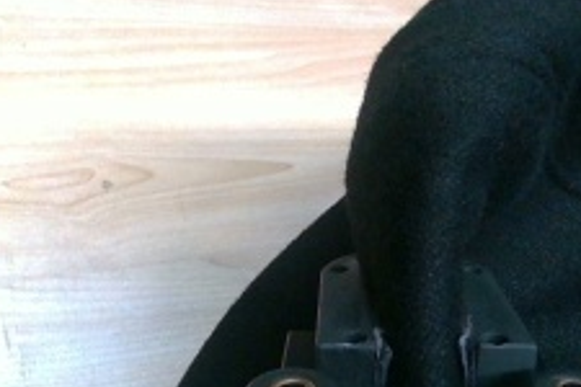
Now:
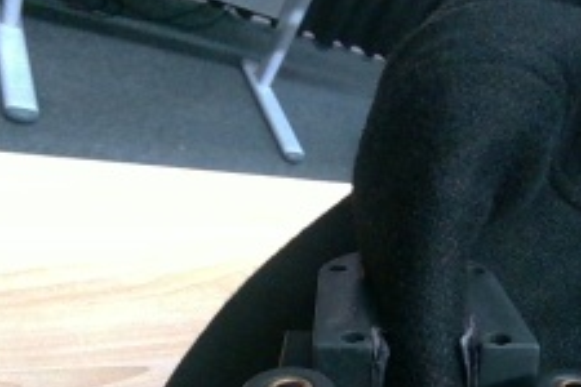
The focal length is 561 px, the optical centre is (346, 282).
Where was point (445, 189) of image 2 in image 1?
moved
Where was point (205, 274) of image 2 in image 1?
[351, 66]
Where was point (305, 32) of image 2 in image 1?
out of view
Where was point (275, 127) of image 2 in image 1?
out of view
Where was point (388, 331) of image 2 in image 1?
on the gripper
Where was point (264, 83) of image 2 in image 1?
out of view
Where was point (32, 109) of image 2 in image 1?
out of view
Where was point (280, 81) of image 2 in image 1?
out of view
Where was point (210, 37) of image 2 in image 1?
out of view
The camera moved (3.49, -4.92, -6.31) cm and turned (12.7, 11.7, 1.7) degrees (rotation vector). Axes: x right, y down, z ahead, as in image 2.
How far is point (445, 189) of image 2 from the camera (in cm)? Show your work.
In image 1: it moved, so can't triangulate
Estimated depth ≈ 9.2 cm
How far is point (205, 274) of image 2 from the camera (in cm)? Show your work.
In image 1: (351, 66)
Lens distortion: small
Without the rotation = (351, 66) rotated by (-12.7, -11.7, -1.7) degrees = (233, 199)
Shift in y = 199 − 274 = -75 px
Pixels from centre = 199 − 282 = -83 px
Depth = (focal length × move down − pixels from centre × move ahead) ÷ shift = (561 × (-4.92) − (-83) × (-6.31)) ÷ (-75) = (-2760.12 − 523.73) ÷ (-75) = -3283.85 ÷ (-75) = 43.8 cm
